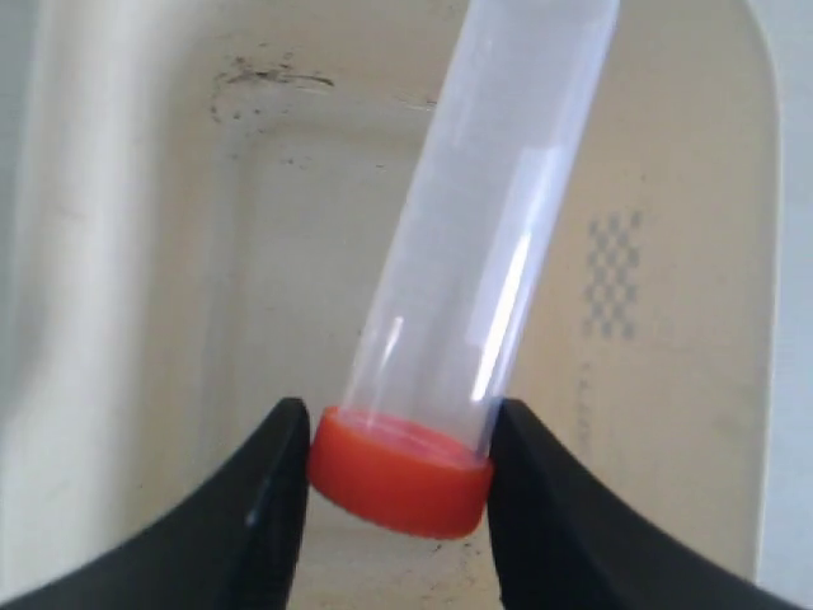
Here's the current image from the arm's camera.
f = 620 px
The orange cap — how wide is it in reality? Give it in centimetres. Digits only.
1.7
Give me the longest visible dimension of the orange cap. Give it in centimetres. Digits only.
3.0
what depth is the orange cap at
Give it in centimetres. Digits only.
9.5
